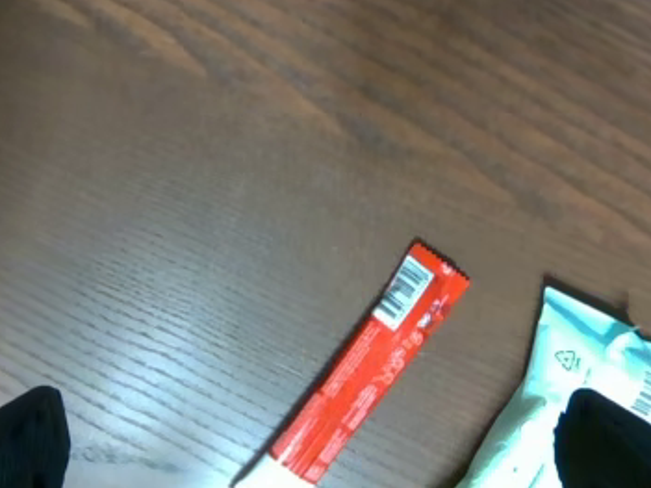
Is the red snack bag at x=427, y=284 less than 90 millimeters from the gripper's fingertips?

No

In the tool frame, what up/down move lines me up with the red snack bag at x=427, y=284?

Down by 84 millimeters

